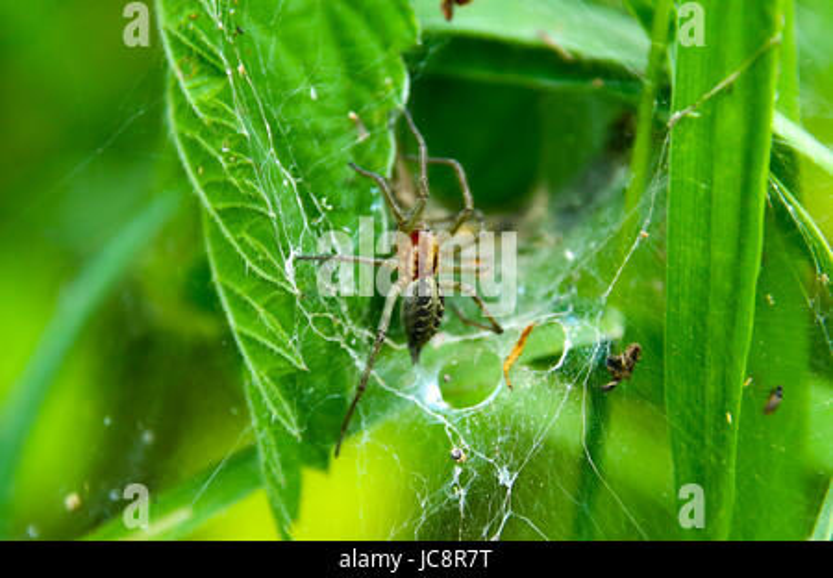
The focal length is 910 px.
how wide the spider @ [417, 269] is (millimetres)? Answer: 14 mm
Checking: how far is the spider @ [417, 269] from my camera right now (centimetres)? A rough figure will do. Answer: 7 cm
